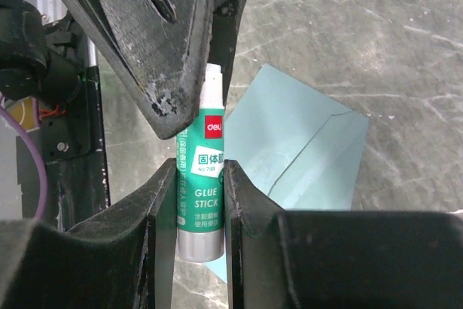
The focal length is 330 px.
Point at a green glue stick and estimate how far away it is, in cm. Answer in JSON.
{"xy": [200, 139], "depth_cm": 12.6}
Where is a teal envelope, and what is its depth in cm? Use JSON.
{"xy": [293, 133], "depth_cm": 35.0}
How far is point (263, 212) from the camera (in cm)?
8.5
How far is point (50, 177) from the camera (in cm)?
40.7
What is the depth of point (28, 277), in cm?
3.5
